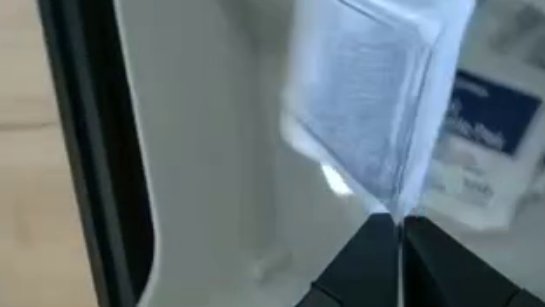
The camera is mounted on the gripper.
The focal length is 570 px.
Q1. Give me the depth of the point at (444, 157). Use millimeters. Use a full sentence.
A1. The z-distance from the camera to the point at (444, 157) is 163 mm.

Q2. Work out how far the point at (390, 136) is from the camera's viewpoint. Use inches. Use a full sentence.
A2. The depth of the point at (390, 136) is 4.3 in.

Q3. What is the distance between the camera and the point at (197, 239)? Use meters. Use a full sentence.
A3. The point at (197, 239) sits 0.164 m from the camera.

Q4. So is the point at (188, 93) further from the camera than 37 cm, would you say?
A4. No.

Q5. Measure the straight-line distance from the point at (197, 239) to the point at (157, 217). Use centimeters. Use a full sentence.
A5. Measured point to point, the point at (197, 239) and the point at (157, 217) are 1.8 cm apart.

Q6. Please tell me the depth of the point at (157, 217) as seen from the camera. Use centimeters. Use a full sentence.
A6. The z-distance from the camera to the point at (157, 217) is 15.0 cm.

